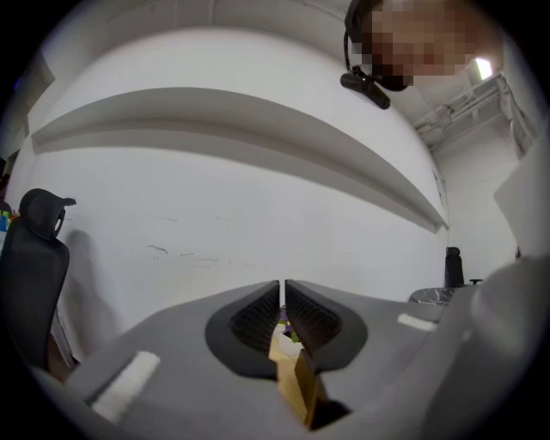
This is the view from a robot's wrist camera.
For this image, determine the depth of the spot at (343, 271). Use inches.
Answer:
19.8 inches.
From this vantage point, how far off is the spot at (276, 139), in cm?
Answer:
50.4 centimetres.
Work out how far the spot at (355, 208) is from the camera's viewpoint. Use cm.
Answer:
58.4 centimetres.
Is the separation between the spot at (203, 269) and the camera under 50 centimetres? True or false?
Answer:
True.
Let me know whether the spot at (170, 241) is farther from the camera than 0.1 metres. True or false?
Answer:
True.
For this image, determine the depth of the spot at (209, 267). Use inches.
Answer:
14.1 inches.
